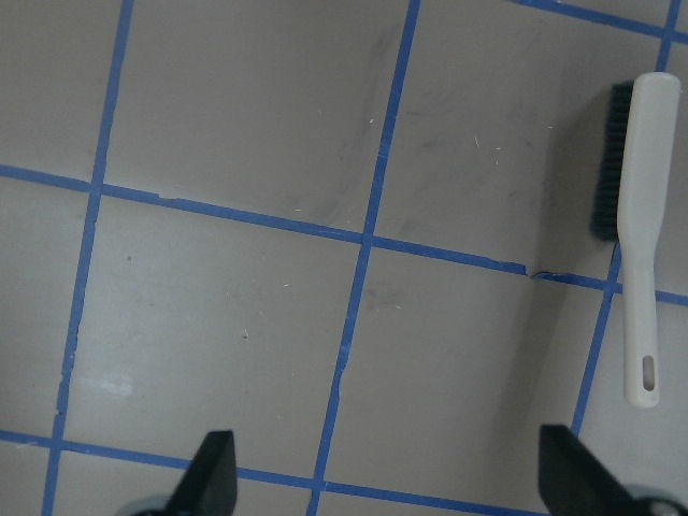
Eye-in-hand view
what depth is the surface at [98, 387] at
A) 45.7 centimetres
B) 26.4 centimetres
A
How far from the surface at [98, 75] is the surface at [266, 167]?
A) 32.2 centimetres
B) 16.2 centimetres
B
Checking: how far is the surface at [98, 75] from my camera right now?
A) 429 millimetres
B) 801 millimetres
A
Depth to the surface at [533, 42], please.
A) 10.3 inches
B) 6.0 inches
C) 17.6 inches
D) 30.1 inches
C
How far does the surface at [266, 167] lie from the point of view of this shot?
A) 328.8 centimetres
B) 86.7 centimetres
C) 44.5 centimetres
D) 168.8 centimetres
C
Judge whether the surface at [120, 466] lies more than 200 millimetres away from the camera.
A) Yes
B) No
A
